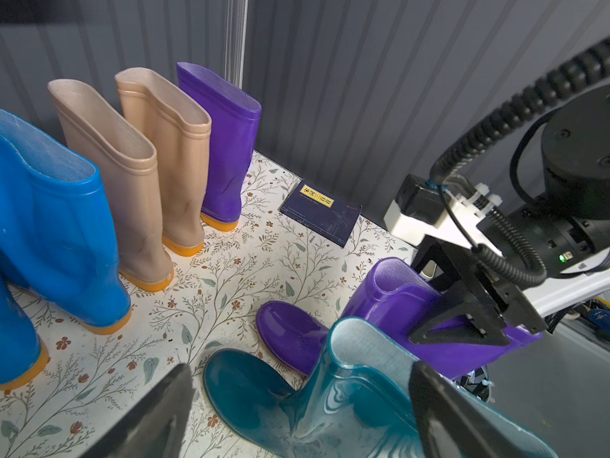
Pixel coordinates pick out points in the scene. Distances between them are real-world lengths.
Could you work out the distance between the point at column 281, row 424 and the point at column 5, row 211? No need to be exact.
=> Looks like 0.36 m.
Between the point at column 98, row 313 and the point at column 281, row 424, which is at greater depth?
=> It would be the point at column 98, row 313.
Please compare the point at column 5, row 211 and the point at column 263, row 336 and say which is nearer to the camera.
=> The nearer one is the point at column 5, row 211.
